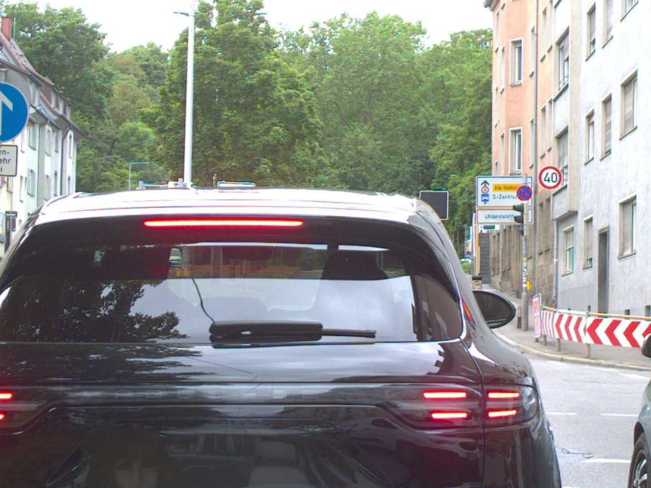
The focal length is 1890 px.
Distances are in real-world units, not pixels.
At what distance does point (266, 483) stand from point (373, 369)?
416mm

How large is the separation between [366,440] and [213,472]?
1.35ft

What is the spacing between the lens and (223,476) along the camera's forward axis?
4849mm

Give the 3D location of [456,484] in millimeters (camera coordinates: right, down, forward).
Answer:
(341, 623, 4905)

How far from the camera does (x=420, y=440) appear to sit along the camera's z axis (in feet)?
16.3

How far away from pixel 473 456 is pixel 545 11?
5987 cm

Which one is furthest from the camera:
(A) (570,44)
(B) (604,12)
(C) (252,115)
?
(C) (252,115)

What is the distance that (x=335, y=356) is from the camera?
4947 millimetres

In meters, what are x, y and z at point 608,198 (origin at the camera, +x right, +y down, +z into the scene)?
(7.11, -1.13, 47.30)

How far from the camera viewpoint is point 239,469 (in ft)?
15.9

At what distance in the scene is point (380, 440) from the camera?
484cm

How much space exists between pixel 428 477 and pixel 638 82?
38.7 m

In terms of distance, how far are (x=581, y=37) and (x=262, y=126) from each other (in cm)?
1269

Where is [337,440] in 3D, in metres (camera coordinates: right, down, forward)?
(0.03, 0.51, 4.89)

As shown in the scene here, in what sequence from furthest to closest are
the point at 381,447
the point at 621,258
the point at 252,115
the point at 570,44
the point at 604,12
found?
the point at 252,115, the point at 570,44, the point at 604,12, the point at 621,258, the point at 381,447

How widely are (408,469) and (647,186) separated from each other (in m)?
37.1

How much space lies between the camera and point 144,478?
491 centimetres

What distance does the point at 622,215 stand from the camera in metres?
45.3

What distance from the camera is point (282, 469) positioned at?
485 centimetres

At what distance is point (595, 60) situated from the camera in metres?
50.3

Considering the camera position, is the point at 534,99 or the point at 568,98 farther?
the point at 534,99

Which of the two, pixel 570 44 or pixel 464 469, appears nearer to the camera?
pixel 464 469

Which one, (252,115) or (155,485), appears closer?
(155,485)
